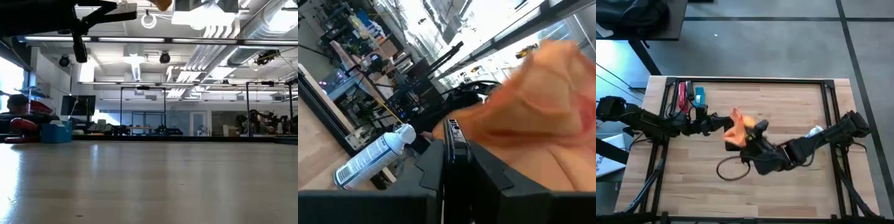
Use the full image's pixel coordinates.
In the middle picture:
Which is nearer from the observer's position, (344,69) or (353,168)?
(353,168)

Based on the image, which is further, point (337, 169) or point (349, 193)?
point (337, 169)

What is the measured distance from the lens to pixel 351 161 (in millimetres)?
467

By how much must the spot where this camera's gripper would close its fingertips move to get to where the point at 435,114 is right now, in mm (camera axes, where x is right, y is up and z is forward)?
(-37, 14, 448)

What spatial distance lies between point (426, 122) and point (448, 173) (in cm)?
48.5

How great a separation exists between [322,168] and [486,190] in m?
0.490

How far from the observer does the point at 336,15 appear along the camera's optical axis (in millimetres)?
4340

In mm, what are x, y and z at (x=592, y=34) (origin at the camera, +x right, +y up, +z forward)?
(1602, 845, 2315)

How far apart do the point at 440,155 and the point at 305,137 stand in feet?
1.683

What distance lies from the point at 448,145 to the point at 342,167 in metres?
0.467

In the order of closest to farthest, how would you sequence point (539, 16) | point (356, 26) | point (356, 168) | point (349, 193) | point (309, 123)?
1. point (349, 193)
2. point (356, 168)
3. point (309, 123)
4. point (539, 16)
5. point (356, 26)

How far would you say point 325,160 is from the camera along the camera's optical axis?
1.551 ft

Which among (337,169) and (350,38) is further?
(350,38)

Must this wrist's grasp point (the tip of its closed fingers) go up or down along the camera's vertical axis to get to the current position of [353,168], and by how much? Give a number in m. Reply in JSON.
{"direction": "down", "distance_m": 0.112}

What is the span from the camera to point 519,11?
268.0 cm

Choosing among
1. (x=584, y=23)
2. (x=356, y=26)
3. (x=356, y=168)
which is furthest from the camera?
(x=356, y=26)

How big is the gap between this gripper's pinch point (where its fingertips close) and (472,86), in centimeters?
43.4

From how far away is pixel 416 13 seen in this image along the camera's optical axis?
4760mm

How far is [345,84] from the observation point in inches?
85.33

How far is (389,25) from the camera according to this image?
15.612 feet

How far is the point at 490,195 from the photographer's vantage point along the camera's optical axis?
0.220 ft

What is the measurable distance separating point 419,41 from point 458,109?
4749 millimetres

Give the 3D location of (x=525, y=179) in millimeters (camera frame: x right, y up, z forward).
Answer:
(25, -22, 66)

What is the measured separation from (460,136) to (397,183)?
0.047m

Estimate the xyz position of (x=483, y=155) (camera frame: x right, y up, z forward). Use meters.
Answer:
(0.015, -0.018, 0.085)

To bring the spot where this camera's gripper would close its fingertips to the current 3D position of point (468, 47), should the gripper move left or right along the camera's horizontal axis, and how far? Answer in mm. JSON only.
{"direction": "right", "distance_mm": 448}

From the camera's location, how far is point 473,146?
94 millimetres
